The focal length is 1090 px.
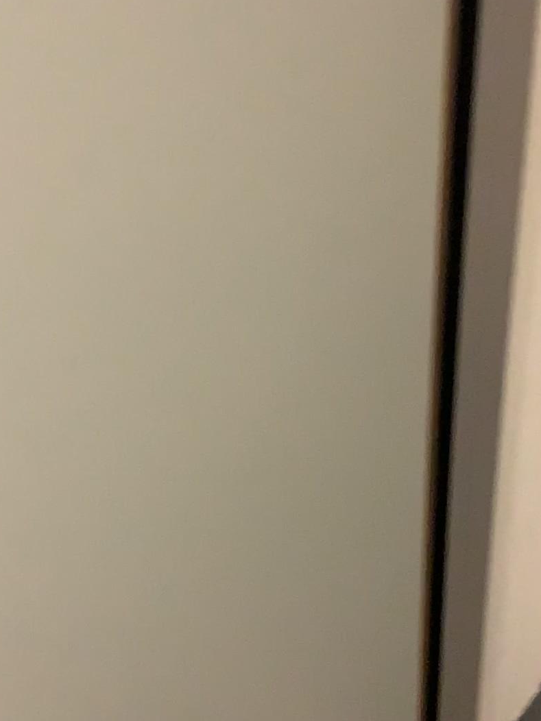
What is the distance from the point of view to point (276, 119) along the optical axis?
29.9 inches

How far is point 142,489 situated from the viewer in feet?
2.54

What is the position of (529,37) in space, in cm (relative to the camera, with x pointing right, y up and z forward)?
(24, 30, 102)

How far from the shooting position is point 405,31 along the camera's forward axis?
0.87 metres

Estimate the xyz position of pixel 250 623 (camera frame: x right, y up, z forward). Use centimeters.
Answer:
(-2, -23, 94)

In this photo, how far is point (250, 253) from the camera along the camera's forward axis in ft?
2.62

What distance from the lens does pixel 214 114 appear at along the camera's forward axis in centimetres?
71

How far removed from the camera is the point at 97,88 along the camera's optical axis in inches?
25.0

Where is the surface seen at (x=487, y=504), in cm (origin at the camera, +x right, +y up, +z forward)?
(25, -17, 128)

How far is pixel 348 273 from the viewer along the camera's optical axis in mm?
895

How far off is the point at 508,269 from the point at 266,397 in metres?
0.40

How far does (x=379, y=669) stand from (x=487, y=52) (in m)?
0.63

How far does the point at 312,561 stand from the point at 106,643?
0.78 ft

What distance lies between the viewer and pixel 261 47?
73 cm

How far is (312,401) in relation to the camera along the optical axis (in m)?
0.90
